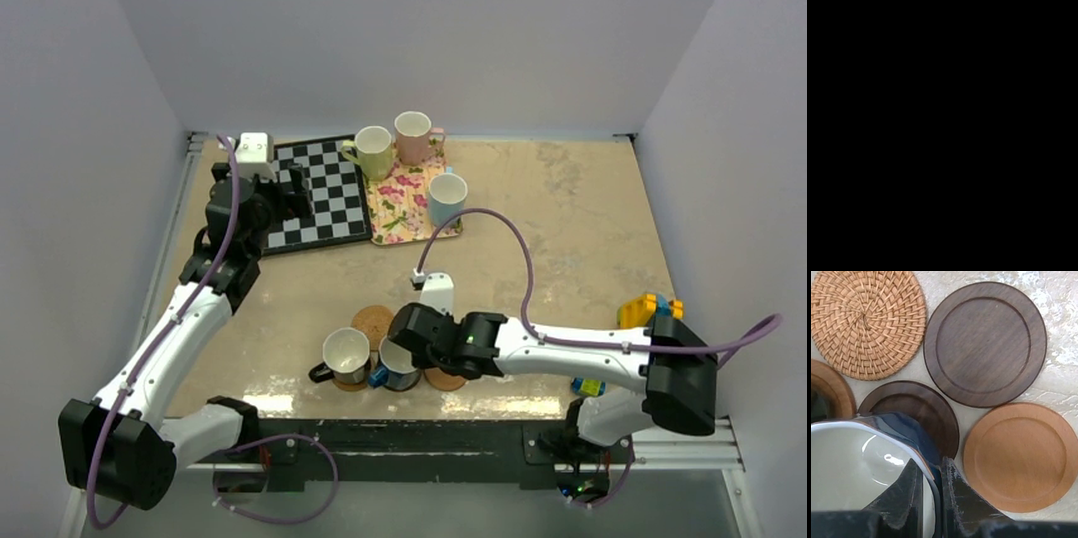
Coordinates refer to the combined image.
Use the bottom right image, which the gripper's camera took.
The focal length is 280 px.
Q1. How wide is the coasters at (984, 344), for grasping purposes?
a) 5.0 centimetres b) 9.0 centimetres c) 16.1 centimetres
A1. b

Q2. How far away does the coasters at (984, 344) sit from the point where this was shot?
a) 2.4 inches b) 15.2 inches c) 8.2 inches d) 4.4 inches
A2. c

